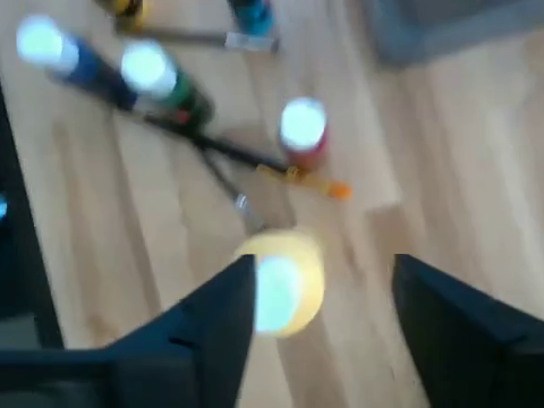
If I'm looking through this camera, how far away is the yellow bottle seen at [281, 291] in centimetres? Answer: roughly 14.9 centimeters
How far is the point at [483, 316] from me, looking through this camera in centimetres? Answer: roughly 6.4 centimeters
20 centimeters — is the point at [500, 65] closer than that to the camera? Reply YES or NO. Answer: NO
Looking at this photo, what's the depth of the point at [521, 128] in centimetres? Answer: roughly 29.0 centimeters
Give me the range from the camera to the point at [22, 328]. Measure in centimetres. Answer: roughly 34.6 centimeters
